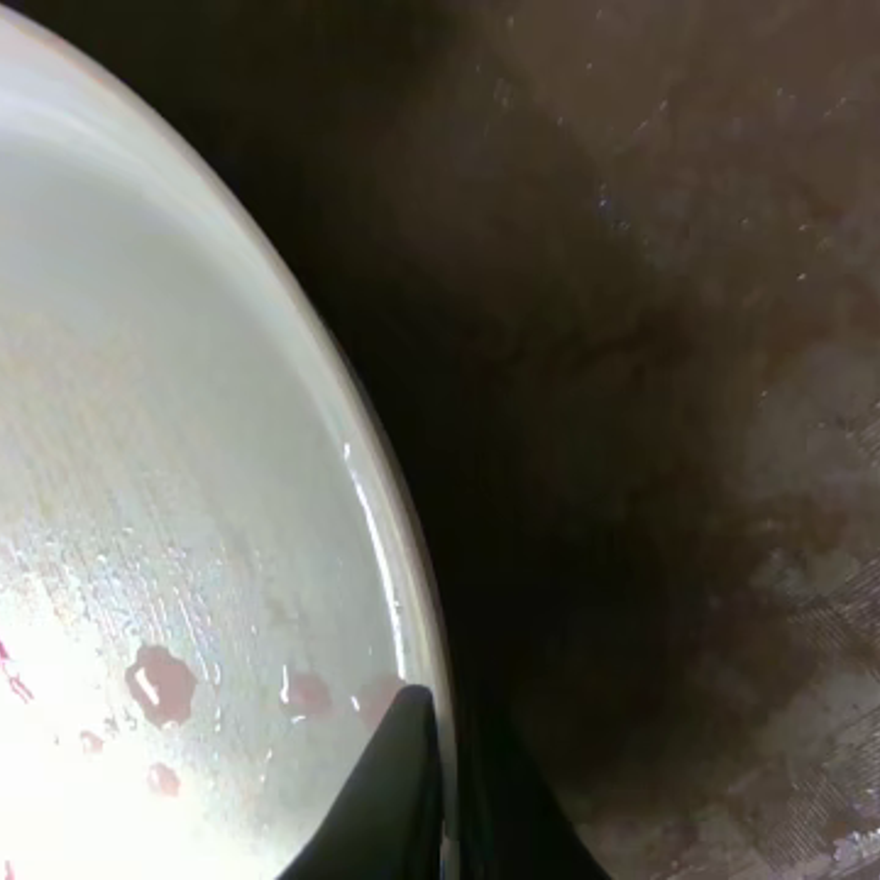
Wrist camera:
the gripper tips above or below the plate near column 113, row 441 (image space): Below
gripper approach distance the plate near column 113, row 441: 3 cm
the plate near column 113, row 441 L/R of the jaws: Left
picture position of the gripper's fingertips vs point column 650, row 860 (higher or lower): Higher
